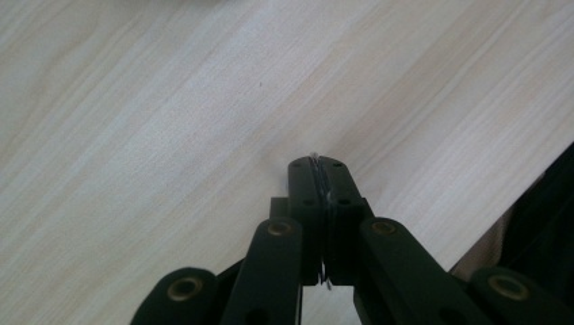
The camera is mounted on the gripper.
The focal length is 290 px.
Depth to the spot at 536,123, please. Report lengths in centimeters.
18.2 cm
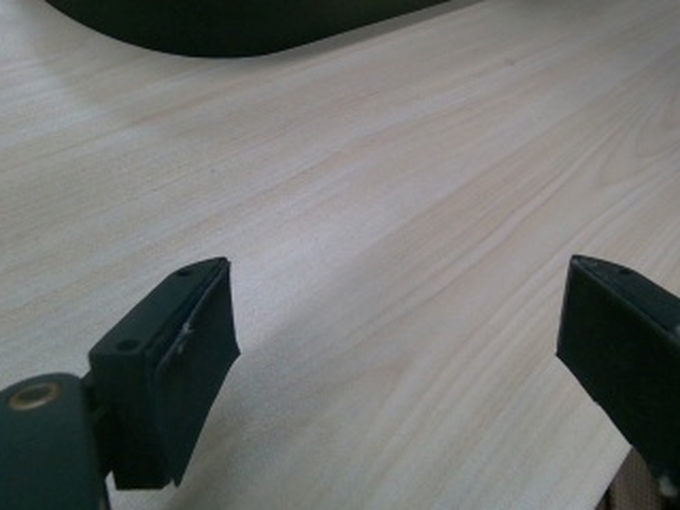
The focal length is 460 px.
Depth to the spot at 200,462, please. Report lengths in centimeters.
11.9 cm
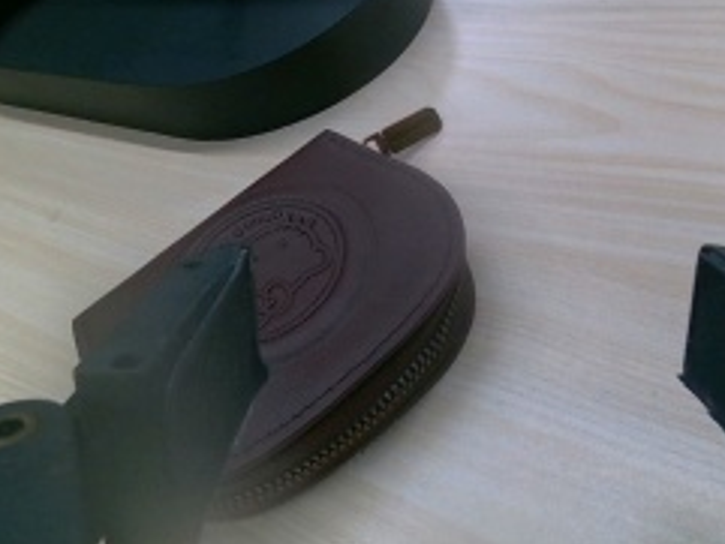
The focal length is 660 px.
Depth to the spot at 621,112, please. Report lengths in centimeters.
20.7 cm
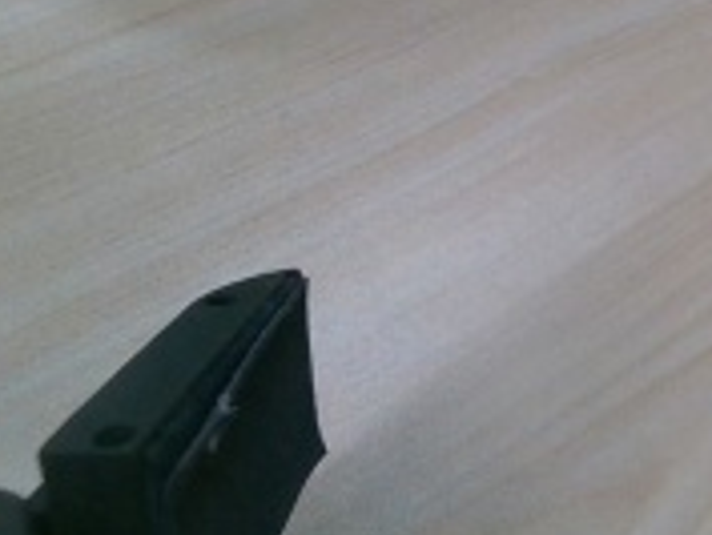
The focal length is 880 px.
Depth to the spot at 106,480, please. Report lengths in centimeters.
6.8 cm
